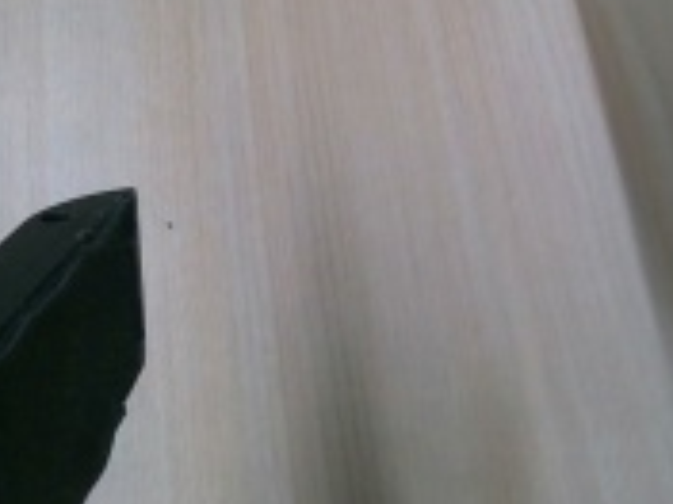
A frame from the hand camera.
What's the camera's distance to the spot at pixel (357, 280) in centimetres? 15.8
What is the Euclidean distance between the spot at pixel (464, 483) and the spot at pixel (583, 299) in centimetres? 4.0
Say the depth of the spot at pixel (24, 97). (Unit: centimetres) 16.8
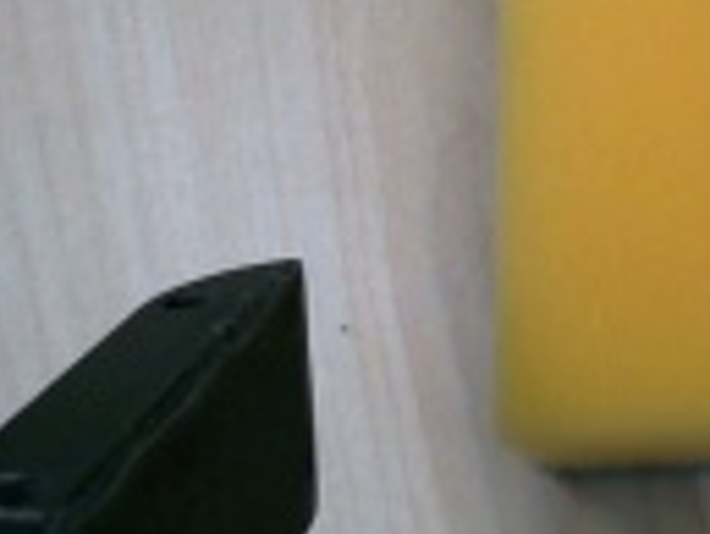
What's the camera's distance to the spot at pixel (481, 107) in centimetres? 16.6
What is the Euclidean distance between the spot at pixel (366, 57) and the spot at pixel (217, 470) in centimetres? 9.9
Say the depth of the spot at pixel (525, 520). (Unit: centimetres) 15.0
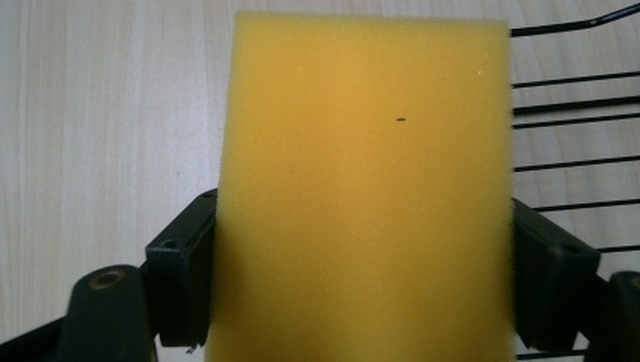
What's the camera's distance to the spot at pixel (207, 138) in centimetres? 17.9
What is the Euclidean distance between the spot at pixel (320, 116) and the spot at pixel (384, 258) in centimetres? 3.6
Say the depth of the spot at pixel (27, 82). (Unit: centimetres) 19.1
